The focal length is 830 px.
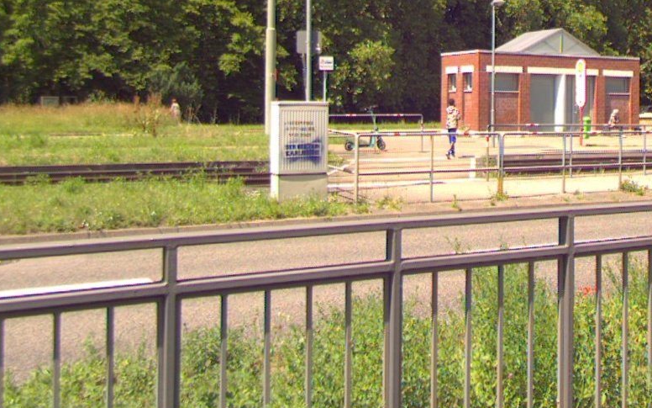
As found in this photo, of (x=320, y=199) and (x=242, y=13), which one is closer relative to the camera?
(x=320, y=199)

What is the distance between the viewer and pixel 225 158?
20143 mm

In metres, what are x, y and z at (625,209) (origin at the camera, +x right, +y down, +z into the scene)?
(4.50, 0.12, 12.05)

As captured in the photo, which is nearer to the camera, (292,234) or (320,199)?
(292,234)

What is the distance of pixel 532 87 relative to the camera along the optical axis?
1309 inches

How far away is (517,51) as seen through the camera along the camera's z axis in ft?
107

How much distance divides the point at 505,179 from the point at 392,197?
123 inches

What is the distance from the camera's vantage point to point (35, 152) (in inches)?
758

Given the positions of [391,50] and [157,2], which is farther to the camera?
[391,50]

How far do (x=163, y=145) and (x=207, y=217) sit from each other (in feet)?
33.5

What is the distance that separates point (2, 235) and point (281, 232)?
3.05 meters

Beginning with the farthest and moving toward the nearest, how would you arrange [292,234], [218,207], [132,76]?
[132,76] > [218,207] > [292,234]

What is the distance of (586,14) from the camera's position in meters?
64.8

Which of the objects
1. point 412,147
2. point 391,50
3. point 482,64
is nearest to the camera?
point 412,147

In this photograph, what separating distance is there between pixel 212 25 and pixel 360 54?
9.61 metres

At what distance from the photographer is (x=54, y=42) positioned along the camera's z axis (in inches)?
1922

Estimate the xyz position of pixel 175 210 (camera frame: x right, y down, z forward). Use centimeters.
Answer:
(-184, 5, 1088)

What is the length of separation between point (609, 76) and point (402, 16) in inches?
1020

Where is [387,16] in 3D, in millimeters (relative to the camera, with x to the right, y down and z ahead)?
(4724, -13915, 63274)

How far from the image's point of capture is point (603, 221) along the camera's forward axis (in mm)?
10625

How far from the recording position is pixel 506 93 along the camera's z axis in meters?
32.6

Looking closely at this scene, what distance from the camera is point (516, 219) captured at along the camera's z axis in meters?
11.1

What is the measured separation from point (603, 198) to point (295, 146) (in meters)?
5.15
